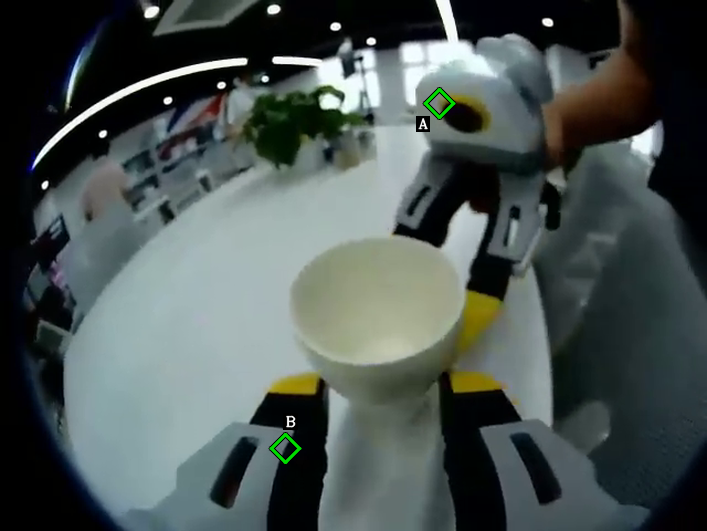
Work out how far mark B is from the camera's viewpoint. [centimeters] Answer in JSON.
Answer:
{"answer_cm": 5.2}
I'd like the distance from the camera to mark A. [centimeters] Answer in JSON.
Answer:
{"answer_cm": 10.0}
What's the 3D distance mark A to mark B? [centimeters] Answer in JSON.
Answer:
{"answer_cm": 16.3}
